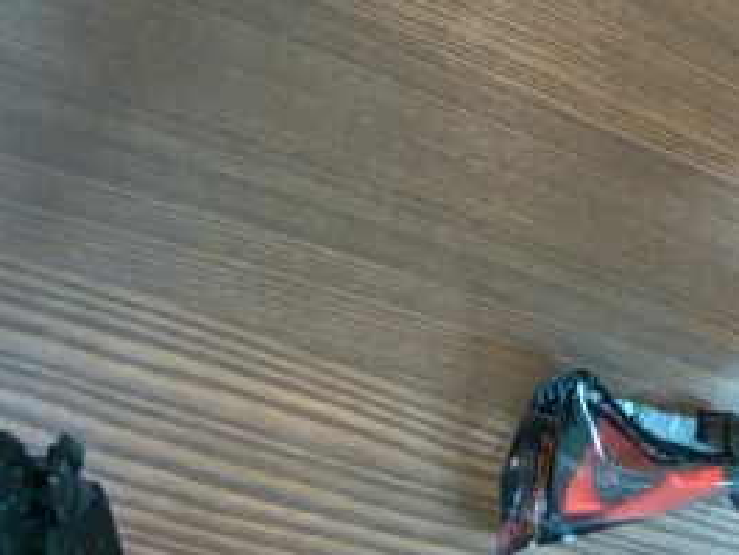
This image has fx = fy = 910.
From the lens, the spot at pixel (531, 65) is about 34 centimeters away.
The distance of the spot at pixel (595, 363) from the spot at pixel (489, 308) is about 5 centimeters.
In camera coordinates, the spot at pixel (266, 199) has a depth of 33 centimeters.
